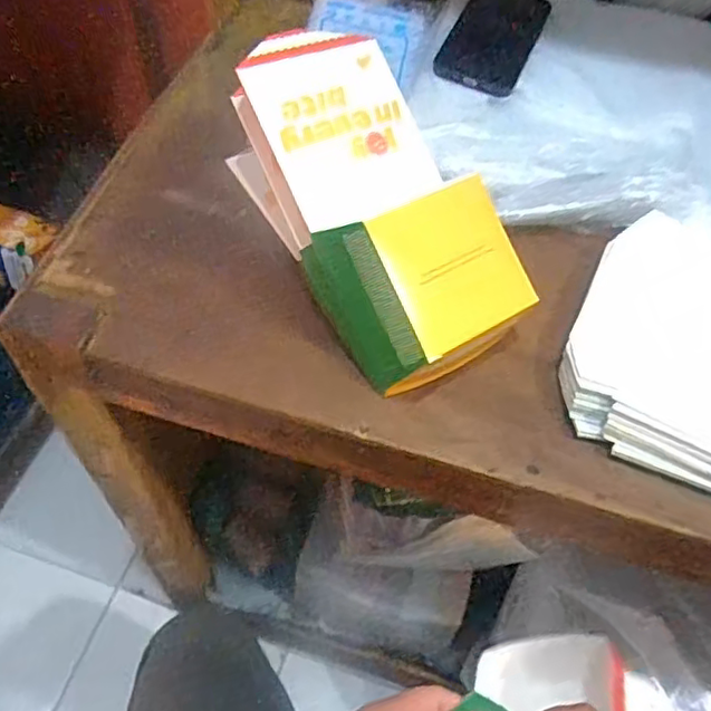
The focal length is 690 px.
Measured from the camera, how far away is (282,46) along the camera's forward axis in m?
0.441

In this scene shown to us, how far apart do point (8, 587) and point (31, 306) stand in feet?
2.649

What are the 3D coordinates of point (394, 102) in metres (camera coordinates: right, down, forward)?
(0.026, -0.168, 0.458)

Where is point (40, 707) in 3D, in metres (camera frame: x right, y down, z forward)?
(-0.462, 0.516, 1.017)

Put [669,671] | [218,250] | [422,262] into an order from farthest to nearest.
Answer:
[669,671] → [218,250] → [422,262]

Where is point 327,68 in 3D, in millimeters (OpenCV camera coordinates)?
(-18, -184, 444)

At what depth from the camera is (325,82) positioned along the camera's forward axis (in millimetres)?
442

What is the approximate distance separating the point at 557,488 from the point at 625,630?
45.0 centimetres

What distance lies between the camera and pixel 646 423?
41.6 centimetres

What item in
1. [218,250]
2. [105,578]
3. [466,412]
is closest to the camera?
[466,412]

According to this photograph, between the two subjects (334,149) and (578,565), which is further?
(578,565)

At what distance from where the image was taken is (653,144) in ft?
1.810

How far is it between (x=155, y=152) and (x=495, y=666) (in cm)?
48.8

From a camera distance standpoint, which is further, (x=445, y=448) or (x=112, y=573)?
(x=112, y=573)

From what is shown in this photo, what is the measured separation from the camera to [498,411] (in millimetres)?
455

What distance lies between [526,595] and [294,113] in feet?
2.020

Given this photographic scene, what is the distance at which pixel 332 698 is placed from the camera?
1.079m

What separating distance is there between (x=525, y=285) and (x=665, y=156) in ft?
0.696

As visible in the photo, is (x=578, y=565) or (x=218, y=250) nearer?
(x=218, y=250)

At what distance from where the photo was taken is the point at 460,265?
41.0cm

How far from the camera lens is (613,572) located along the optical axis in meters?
0.806

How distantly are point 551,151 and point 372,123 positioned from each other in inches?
6.69

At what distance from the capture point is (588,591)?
79.7 cm
